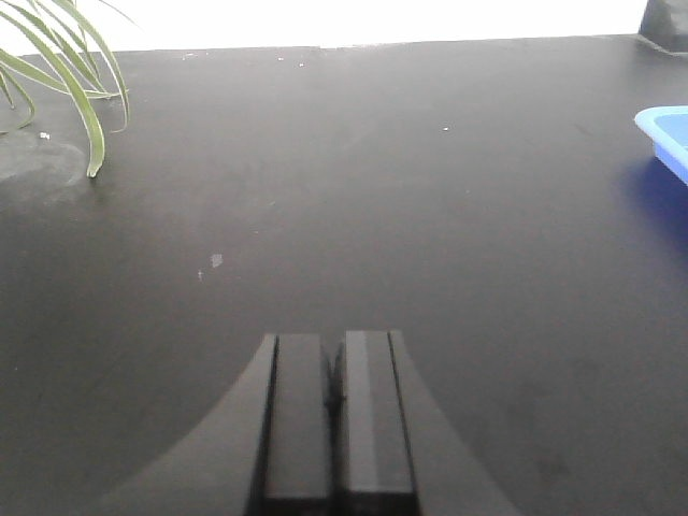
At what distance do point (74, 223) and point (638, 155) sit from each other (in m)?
0.468

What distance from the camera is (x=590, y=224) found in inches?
15.20

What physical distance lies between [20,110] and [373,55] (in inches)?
16.55

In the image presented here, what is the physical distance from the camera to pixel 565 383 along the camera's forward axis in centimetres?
27.2

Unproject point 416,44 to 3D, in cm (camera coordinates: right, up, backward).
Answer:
(11.7, 26.2, -73.3)

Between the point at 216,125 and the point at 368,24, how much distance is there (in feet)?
1.164

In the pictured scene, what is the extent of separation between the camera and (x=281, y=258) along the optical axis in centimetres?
36.2

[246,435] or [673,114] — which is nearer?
[246,435]

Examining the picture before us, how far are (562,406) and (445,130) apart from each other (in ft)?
1.048

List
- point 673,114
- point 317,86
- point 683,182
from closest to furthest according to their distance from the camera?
1. point 683,182
2. point 673,114
3. point 317,86

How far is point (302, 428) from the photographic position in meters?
0.087

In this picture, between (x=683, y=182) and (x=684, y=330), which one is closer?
(x=684, y=330)

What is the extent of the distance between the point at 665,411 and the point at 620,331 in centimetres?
5.3

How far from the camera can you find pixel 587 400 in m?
0.263

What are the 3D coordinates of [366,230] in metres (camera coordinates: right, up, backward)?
(0.025, 0.003, -0.387)

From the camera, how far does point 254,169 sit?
466 millimetres

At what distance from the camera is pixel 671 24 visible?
0.709 meters

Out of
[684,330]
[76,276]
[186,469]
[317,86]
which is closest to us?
[186,469]

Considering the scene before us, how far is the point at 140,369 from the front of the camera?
0.286 meters

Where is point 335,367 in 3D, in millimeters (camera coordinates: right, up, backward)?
(1, -26, -105)

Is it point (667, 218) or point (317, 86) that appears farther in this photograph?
point (317, 86)

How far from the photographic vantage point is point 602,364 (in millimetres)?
281

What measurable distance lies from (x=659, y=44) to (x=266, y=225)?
2.070 feet
